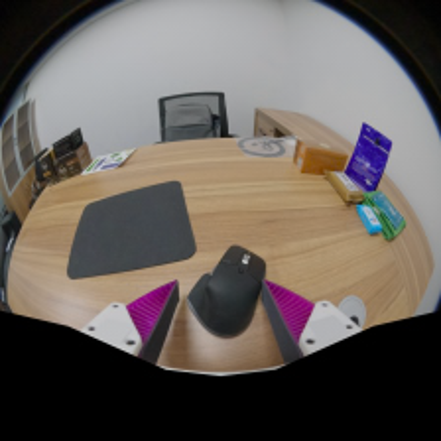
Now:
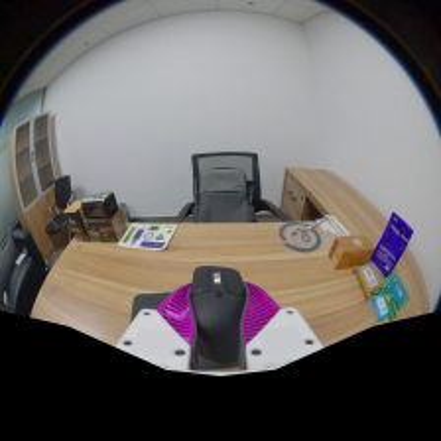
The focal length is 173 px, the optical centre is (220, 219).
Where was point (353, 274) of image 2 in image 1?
[325, 180]
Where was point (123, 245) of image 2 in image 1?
[86, 173]
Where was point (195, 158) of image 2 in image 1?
[162, 101]
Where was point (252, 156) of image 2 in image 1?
[219, 95]
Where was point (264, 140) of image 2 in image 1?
[235, 86]
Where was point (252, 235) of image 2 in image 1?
[209, 145]
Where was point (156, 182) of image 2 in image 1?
[128, 135]
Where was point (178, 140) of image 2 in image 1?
[148, 93]
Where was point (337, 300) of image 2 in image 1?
[307, 198]
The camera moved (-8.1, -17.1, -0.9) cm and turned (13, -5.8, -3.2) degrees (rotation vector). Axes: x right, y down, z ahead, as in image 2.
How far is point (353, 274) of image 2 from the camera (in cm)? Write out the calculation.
In image 1: (325, 180)
Lens distortion: too large to triangulate
Depth: about 39.2 cm
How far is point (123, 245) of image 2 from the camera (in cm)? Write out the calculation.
In image 1: (86, 173)
Lens distortion: too large to triangulate
Depth: about 54.2 cm
